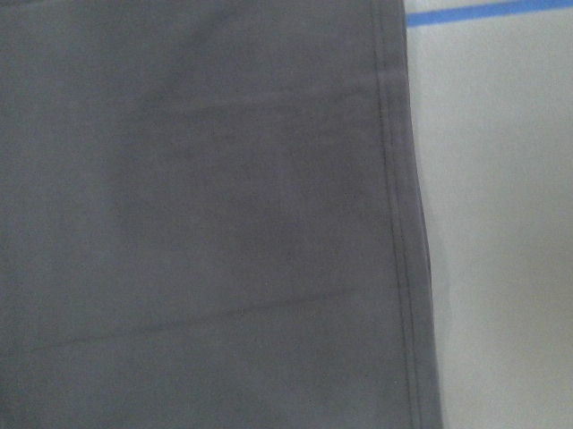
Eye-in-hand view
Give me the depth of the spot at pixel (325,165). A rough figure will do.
~298 mm
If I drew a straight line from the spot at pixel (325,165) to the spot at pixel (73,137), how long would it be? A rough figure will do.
~201 mm
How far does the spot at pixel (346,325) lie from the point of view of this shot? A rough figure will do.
~293 mm
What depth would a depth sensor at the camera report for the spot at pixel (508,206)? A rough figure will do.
~283 mm
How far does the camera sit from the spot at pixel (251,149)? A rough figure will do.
~307 mm
